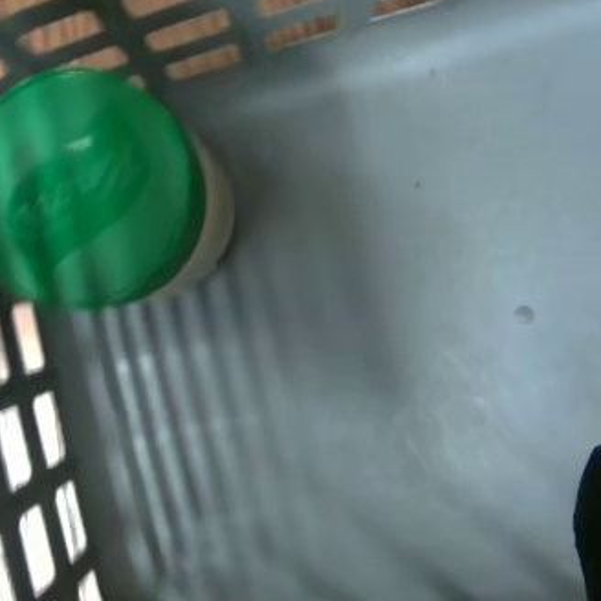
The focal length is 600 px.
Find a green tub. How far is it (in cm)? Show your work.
Pixel: (77, 189)
Opposite edges: (95, 70), (95, 306)
Size in the image = 306 - 70 = 236 px
Actual size ~ 6.3 cm
Depth = focal length * actual size / size in the image = 600 * 6.3 / 236 = 16.0 cm
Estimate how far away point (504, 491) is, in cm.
22.1
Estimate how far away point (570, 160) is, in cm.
21.7
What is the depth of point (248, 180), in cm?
23.6
